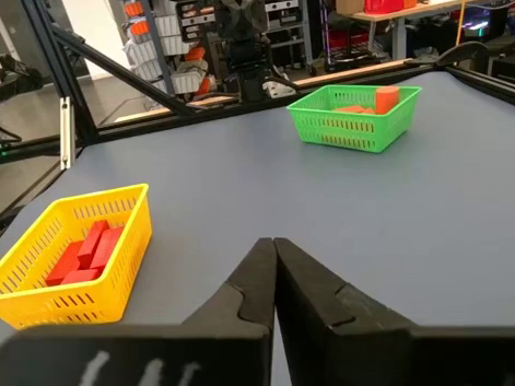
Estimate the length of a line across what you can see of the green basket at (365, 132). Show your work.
Real size ~ 15.8 cm
Opposite edges: (292, 117), (411, 120)
Apparent size = sqrt((411 - 292)**2 + (120 - 117)**2) = 119 px
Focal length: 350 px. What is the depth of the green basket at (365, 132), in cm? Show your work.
Depth = focal length * real size / apparent size = 350 * 15.8 / 119 = 46.5 cm
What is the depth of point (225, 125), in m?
0.67
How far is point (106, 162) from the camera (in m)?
0.62
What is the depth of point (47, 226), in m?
0.36
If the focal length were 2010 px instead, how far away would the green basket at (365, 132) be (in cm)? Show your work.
Depth = focal length * real size / apparent size = 2010 * 15.8 / 119 = 266.9 cm
